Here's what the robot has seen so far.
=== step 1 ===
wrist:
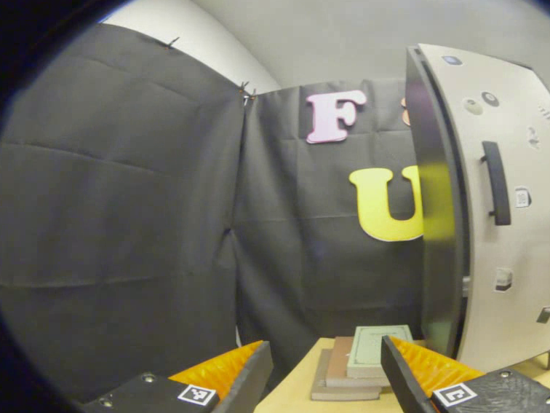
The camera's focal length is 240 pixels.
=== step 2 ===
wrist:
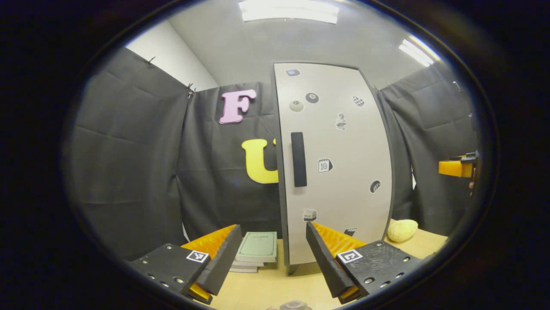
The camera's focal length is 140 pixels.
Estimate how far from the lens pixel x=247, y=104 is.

98.1 cm

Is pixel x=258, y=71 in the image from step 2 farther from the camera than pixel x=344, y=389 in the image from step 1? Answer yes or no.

yes

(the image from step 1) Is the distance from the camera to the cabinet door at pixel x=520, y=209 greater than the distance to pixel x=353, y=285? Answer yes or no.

no

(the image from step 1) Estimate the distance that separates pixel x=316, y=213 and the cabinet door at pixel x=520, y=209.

72.6 cm

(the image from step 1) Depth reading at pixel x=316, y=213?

90.8 cm

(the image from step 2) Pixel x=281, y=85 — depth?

40.5 cm

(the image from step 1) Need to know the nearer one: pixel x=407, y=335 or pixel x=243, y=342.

pixel x=407, y=335

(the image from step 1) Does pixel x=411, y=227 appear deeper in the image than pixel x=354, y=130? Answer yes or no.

no

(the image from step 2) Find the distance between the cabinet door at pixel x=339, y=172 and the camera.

34.4 cm

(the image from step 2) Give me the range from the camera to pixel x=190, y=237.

75.1 cm

